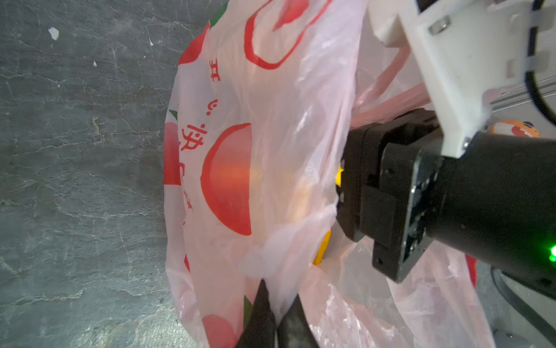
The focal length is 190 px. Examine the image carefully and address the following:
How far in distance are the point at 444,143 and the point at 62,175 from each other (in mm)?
256

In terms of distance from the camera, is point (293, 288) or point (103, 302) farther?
point (103, 302)

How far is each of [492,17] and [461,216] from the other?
7.1cm

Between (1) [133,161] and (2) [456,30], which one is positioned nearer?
(2) [456,30]

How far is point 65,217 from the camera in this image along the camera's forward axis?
15.4 centimetres

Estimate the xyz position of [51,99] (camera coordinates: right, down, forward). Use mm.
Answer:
(-187, -53, 160)

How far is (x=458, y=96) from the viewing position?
75mm

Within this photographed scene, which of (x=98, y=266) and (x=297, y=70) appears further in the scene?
(x=98, y=266)

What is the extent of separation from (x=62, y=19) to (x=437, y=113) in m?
0.289

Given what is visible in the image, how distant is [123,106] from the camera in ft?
0.597

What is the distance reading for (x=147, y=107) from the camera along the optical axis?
0.628ft

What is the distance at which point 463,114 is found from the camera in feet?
0.251

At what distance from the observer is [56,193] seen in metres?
0.154

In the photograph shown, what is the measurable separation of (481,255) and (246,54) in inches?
5.18

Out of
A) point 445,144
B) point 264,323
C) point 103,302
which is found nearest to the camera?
point 264,323

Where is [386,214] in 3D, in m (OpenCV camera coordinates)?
(0.051, 0.020, 0.091)

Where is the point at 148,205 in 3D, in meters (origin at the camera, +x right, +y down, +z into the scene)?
(-0.119, 0.032, 0.180)

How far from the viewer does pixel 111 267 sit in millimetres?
162

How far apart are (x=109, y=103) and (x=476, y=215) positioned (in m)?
0.266

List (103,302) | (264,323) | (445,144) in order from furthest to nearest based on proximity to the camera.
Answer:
(103,302) > (445,144) > (264,323)

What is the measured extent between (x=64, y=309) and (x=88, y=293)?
0.050 ft

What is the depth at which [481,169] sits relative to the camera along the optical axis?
0.078 m

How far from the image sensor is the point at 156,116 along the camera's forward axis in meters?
0.193
